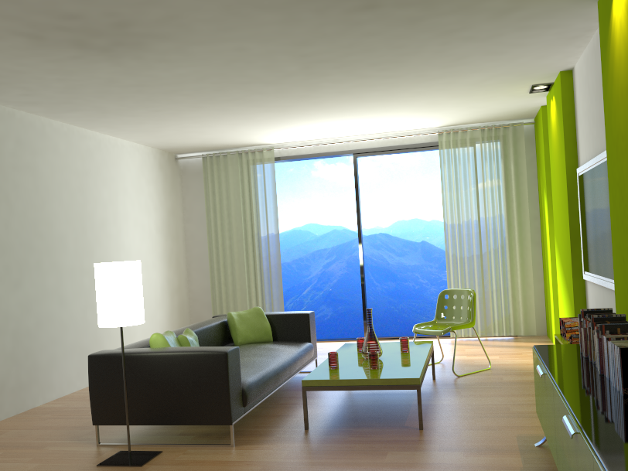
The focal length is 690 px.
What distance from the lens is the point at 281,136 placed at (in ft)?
27.7

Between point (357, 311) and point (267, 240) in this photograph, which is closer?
point (267, 240)

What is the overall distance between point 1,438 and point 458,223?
5.62m

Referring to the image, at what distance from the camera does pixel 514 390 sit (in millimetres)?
5501

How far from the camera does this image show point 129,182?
7990 mm

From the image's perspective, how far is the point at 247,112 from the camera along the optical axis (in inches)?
270

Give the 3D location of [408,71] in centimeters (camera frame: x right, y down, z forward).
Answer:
(77, -134, 564)

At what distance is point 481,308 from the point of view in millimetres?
8410

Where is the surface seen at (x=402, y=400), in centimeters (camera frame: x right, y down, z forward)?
(70, 131, 541)

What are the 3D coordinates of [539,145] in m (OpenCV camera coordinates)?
(2.60, -1.03, 7.98)

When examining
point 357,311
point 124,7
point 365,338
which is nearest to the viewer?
point 124,7

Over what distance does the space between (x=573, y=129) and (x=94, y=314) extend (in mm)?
4943

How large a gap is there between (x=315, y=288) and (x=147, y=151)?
725 cm

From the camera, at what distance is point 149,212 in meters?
8.44

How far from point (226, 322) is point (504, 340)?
3514 millimetres

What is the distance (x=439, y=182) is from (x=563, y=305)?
327 inches

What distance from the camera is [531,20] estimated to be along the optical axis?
4513 mm

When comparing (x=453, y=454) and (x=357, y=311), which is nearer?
(x=453, y=454)

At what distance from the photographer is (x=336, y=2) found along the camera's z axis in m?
3.94

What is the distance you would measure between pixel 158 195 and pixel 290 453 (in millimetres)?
5242

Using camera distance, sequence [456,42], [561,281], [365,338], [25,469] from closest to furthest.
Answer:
[25,469] → [456,42] → [365,338] → [561,281]

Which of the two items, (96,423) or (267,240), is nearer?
(96,423)

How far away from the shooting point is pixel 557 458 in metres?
3.10
